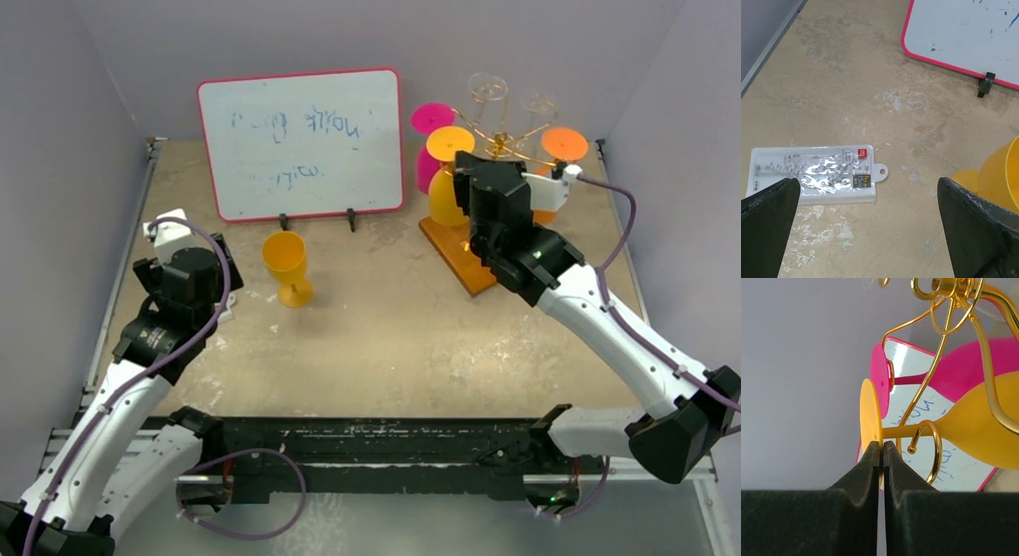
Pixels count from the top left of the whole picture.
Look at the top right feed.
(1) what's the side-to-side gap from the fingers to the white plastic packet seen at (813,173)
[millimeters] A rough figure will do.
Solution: 85 left
